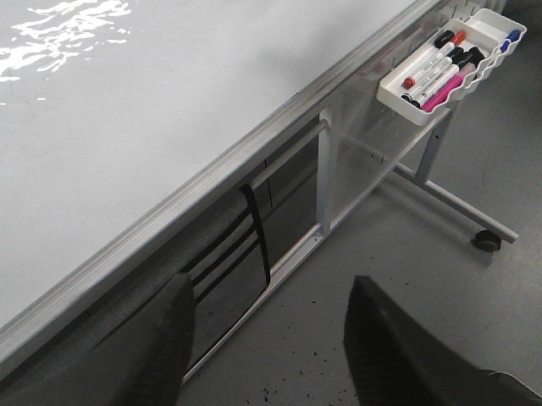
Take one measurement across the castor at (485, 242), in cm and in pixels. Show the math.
True span ≈ 6.1 cm
Edge pixels: (482, 250), (491, 231)
Span in the image = √((491 − 482)² + (250 − 231)²) = 21 px
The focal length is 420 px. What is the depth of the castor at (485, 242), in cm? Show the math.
Depth = focal length × true span ÷ span in the image = 420 × 6.1 ÷ 21 = 122.0 cm
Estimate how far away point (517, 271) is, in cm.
117.2
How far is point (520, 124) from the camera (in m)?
1.460
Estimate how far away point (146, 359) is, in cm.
7.3
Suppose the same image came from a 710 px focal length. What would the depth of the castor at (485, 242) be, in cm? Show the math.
Depth = focal length × true span ÷ span in the image = 710 × 6.1 ÷ 21 = 206.2 cm
